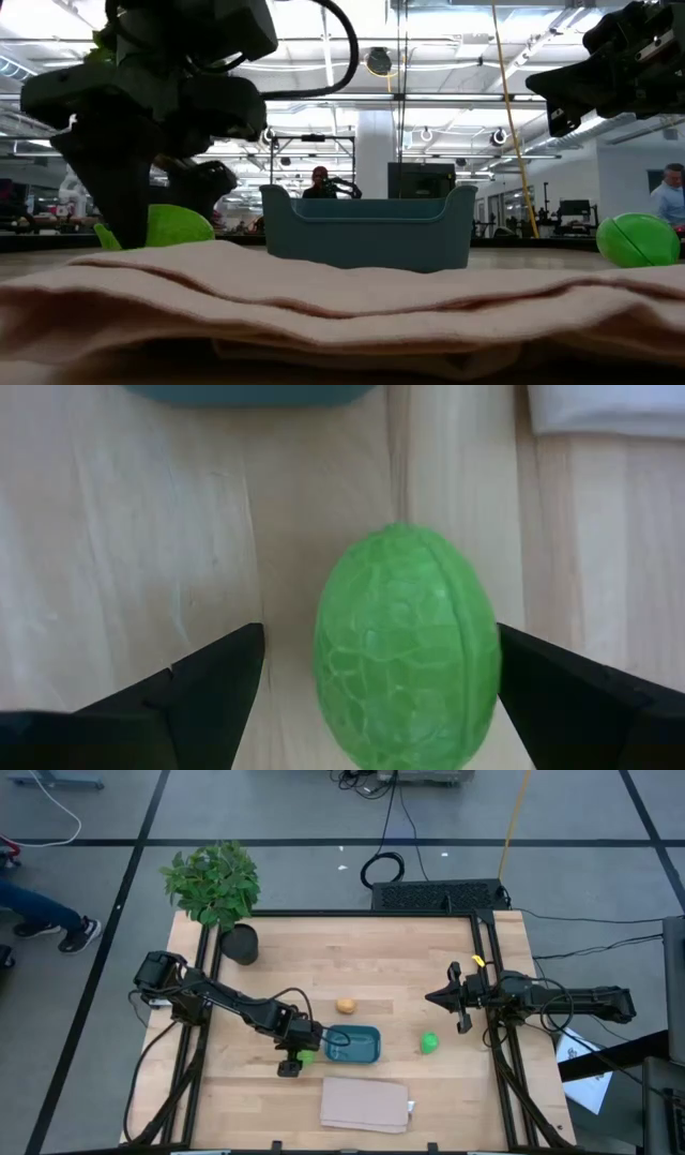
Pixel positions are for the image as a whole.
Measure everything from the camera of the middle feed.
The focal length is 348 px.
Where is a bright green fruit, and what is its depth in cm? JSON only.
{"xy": [407, 664], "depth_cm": 7.7}
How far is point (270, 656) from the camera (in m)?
0.112
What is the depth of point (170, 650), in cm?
10.6
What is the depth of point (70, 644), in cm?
10.1
